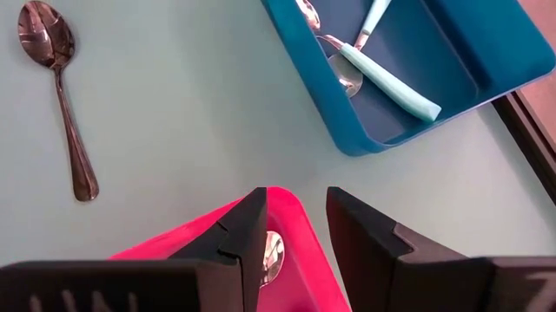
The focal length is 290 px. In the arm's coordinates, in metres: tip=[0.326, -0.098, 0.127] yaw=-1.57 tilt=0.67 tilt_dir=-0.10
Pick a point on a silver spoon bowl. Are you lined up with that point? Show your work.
Silver spoon bowl: at (273, 251)
Going straight down, the gripper lands at: (276, 228)
Offset right in the picture ≈ -0.003 m
Offset up in the picture ≈ -0.017 m
Picture right, in the arm's axes = (cos(yaw), sin(yaw)) = (cos(-1.57), sin(-1.57)) = (0.001, -1.000)
Picture up, in the arm's axes = (-sin(yaw), cos(yaw)) = (1.000, 0.001)
Move = offset right · picture right + offset up · picture up = -0.003 · (0.001, -1.000) + (-0.017) · (1.000, 0.001) = (-0.017, 0.003) m
Goal = tip + move = (0.326, -0.098) + (-0.017, 0.003) = (0.309, -0.095) m
Distance to move = √((-0.017)² + 0.003²) = 0.017 m
Lined up (within 0.02 m)? 0.017 < 0.02, so yes
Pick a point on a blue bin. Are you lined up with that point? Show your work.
Blue bin: at (486, 78)
Going straight down, the gripper lands at: (276, 228)
Offset right in the picture ≈ 0.210 m
Offset up in the picture ≈ 0.149 m
Picture right, in the arm's axes = (cos(yaw), sin(yaw)) = (cos(-1.57), sin(-1.57)) = (0.001, -1.000)
Picture up, in the arm's axes = (-sin(yaw), cos(yaw)) = (1.000, 0.001)
Move = offset right · picture right + offset up · picture up = 0.210 · (0.001, -1.000) + 0.149 · (1.000, 0.001) = (0.149, -0.210) m
Goal = tip + move = (0.326, -0.098) + (0.149, -0.210) = (0.475, -0.308) m
Distance to move = √(0.149² + (-0.210)²) = 0.257 m
Lined up (within 0.02 m)? 0.257 ≥ 0.02, so no
